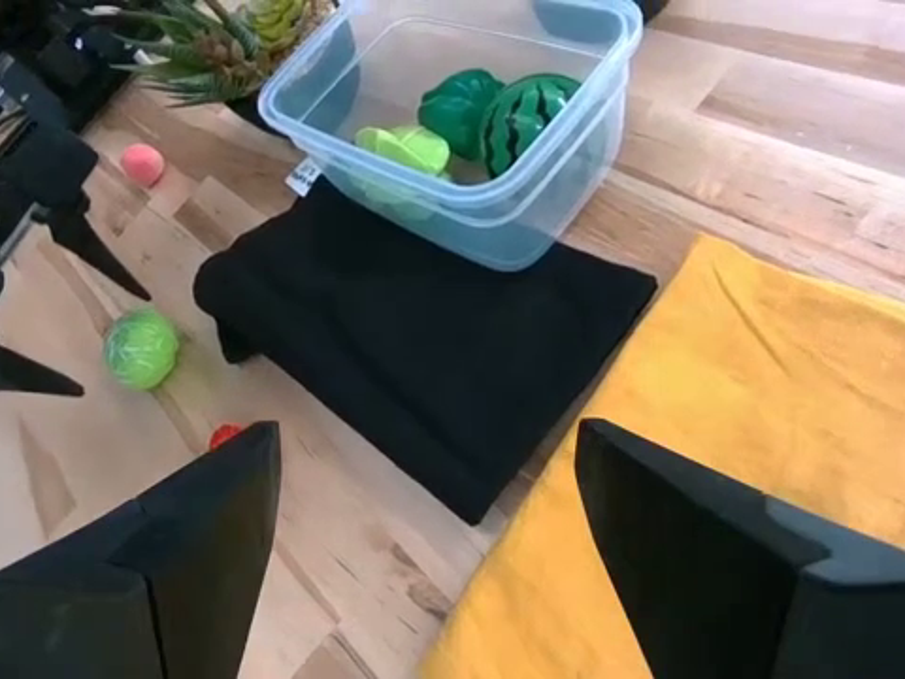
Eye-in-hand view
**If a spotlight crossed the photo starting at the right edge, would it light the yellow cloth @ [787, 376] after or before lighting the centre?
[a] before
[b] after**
[a]

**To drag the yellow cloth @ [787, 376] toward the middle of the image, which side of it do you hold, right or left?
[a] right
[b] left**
[b]

